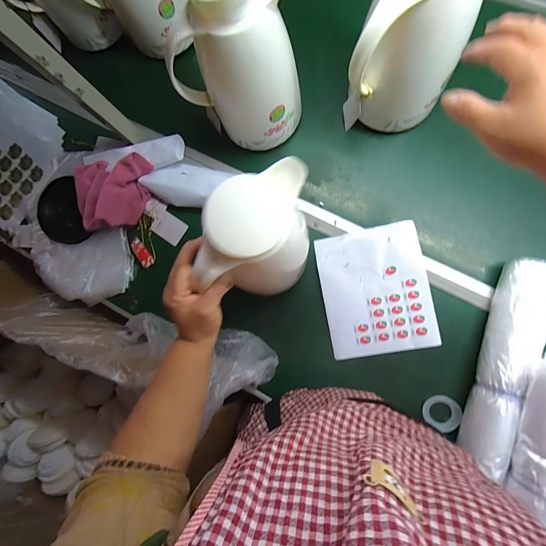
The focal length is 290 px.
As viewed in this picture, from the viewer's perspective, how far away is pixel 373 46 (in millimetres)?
365

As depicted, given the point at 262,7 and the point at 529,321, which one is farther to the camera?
the point at 529,321

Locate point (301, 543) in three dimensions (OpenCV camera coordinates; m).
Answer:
(0.020, 0.186, 0.196)

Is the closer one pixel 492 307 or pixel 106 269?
pixel 492 307

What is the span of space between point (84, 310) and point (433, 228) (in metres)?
0.747

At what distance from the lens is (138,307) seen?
596 millimetres

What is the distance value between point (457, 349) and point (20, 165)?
100.0cm

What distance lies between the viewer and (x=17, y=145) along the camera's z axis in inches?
26.33

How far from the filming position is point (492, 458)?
43.1 cm

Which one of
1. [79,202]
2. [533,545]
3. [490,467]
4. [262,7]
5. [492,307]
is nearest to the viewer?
[533,545]

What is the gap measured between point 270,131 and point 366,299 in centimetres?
35.5

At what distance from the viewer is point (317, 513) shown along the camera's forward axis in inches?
8.52

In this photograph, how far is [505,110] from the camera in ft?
0.739

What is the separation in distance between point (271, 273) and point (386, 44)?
36.0 cm

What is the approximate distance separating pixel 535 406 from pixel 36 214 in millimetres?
982

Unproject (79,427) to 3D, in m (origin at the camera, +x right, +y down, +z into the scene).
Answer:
(-0.511, 0.409, 0.754)

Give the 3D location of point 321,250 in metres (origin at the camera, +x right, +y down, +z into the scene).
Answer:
(0.092, -0.043, 0.540)

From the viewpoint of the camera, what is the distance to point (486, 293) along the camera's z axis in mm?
501

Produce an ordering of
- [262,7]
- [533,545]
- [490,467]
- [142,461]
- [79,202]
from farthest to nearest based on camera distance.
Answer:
1. [79,202]
2. [490,467]
3. [262,7]
4. [142,461]
5. [533,545]

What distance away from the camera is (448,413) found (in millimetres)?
500

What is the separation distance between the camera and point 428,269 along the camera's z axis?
51.7cm

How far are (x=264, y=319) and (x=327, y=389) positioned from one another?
17.4 centimetres

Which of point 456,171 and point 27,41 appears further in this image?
point 456,171
